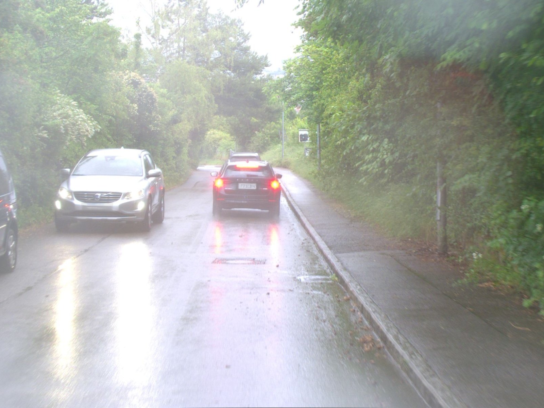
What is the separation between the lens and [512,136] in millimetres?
12728

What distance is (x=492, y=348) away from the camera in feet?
29.2

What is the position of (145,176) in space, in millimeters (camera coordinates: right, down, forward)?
(-2712, -590, 25015)

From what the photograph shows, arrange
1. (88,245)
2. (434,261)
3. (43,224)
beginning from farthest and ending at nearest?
(43,224) > (88,245) > (434,261)

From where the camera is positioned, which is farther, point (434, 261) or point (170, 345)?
point (434, 261)

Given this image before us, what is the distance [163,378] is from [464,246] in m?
9.92

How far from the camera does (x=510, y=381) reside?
7547mm

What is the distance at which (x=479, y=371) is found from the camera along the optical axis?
7.92m

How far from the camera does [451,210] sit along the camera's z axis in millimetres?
16506

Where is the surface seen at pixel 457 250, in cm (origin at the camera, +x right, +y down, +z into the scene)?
(270, 67, 1692)

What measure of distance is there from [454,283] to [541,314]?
3234 mm

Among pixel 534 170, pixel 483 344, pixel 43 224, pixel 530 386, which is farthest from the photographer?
pixel 43 224

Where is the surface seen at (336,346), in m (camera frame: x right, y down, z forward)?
(0.55, 1.20, 9.87)

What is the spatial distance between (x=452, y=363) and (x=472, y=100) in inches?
266

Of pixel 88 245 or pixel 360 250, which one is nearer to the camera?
pixel 360 250

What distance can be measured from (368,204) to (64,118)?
726 centimetres

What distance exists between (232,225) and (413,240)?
9.12 m

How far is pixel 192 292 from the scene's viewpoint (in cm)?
1403

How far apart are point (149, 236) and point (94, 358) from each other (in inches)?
559

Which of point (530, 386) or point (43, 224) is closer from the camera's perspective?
point (530, 386)

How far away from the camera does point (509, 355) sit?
862 cm

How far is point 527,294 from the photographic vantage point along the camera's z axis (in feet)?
40.0

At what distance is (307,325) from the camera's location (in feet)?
36.9
